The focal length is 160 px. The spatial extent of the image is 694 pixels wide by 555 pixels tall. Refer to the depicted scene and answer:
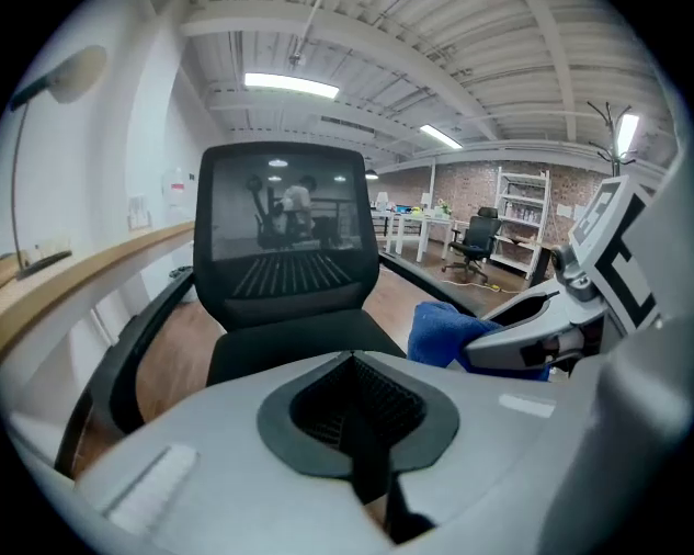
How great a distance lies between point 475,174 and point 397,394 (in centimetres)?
500.2

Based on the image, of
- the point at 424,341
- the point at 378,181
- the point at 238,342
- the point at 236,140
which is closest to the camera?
the point at 424,341

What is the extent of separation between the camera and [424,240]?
2646mm

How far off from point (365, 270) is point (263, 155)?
45.2 cm

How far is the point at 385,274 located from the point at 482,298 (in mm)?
1215

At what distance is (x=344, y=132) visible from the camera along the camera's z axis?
325.6cm

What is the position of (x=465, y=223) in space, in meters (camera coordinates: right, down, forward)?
(2.616, -1.206, 3.111)

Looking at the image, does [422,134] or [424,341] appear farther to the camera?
[422,134]

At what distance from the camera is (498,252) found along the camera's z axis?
9.101ft

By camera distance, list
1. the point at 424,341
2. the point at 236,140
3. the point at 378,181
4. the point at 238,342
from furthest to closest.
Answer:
1. the point at 378,181
2. the point at 236,140
3. the point at 238,342
4. the point at 424,341

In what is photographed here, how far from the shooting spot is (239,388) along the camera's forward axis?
0.061m

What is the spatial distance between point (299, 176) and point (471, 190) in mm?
4652

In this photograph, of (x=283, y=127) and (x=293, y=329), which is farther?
(x=283, y=127)

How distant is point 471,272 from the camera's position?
89.95 inches

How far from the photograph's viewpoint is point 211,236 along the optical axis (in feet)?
1.089

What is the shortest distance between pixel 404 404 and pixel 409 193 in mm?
5534

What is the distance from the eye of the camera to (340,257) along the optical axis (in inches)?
18.28

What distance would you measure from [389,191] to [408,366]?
18.944ft

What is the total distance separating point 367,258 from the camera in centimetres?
47.8

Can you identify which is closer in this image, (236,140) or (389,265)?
(389,265)

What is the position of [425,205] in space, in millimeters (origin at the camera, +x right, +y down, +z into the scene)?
(1415, -1294, 2674)

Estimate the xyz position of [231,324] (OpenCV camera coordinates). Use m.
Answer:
(-0.337, 0.137, 0.421)

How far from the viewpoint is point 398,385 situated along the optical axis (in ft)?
0.223
